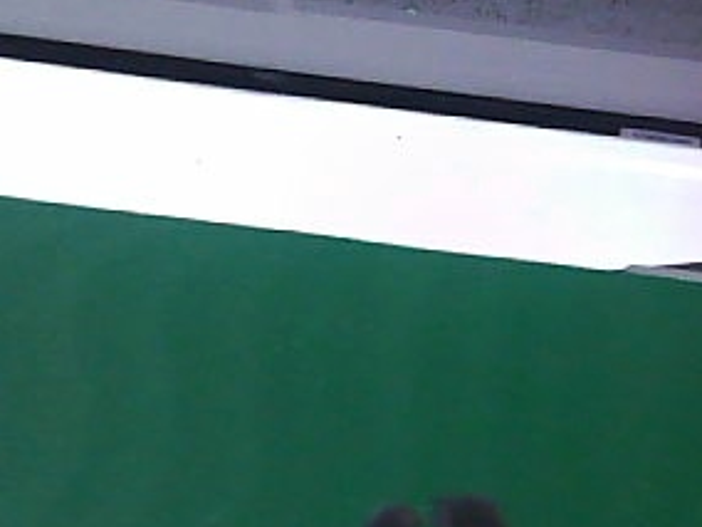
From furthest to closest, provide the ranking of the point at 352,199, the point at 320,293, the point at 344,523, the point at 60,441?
the point at 352,199 > the point at 320,293 > the point at 60,441 > the point at 344,523

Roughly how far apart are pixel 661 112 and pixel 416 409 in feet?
0.929

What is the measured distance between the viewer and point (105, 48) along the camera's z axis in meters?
0.632

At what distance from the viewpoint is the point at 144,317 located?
385 mm

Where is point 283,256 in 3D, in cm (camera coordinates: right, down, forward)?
(-2.2, -0.2, 40.5)

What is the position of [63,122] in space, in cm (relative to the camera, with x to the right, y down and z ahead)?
(-13.9, -6.8, 60.1)

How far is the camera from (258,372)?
0.367 meters

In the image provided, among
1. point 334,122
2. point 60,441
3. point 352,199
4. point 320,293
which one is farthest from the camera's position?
point 334,122

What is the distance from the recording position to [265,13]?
0.600 metres

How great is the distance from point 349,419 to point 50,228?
0.440 feet

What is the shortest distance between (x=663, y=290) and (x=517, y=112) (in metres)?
0.224

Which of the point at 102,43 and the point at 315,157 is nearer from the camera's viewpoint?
the point at 315,157

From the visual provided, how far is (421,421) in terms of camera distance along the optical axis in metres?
0.350

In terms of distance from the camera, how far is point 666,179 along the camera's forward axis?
55.7 cm

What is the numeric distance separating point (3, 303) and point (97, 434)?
0.067 metres

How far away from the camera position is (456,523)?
0.353 feet

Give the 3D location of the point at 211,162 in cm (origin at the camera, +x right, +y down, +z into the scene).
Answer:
(-6.5, -4.7, 57.4)

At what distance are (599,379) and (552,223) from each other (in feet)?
0.594

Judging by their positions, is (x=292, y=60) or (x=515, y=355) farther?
(x=292, y=60)

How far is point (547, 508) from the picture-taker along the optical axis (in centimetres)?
32.6

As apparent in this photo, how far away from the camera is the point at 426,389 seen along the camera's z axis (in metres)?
0.360

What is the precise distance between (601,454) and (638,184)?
241 mm
